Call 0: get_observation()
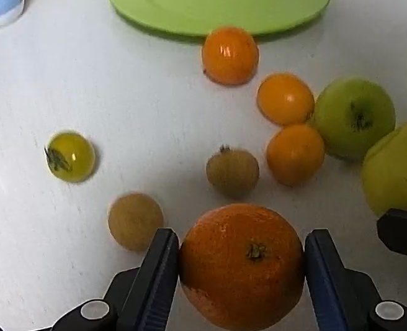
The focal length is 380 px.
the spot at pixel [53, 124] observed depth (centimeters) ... 25.8
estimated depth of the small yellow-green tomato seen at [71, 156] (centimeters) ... 21.1
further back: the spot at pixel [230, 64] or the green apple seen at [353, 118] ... spot at pixel [230, 64]
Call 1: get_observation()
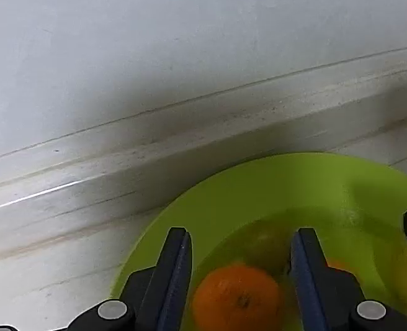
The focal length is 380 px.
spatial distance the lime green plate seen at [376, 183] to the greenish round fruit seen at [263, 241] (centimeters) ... 7.8
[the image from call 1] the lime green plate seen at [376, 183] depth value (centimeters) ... 21.2
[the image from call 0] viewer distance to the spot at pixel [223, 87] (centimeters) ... 27.6
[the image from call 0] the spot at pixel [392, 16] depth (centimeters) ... 34.7
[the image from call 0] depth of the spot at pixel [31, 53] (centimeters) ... 31.4
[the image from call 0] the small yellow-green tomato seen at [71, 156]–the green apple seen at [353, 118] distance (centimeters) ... 16.2
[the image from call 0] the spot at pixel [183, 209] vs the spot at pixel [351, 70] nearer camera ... spot at pixel [183, 209]
